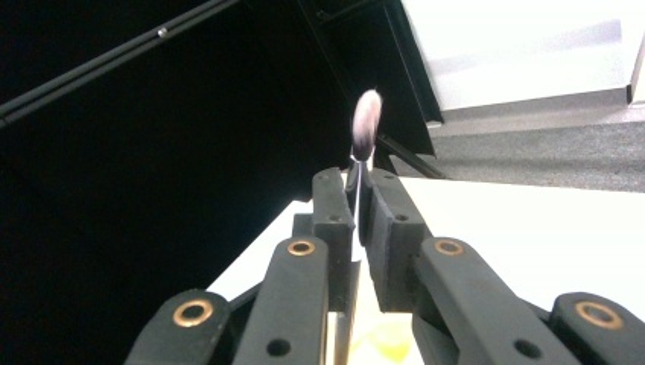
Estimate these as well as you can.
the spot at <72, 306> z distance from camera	94.3 centimeters.
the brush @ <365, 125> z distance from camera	9.2 centimeters.
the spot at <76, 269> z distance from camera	94.0 centimeters.
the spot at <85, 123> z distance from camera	90.3 centimeters.
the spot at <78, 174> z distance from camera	91.0 centimeters.
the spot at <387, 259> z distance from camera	7.8 centimeters.
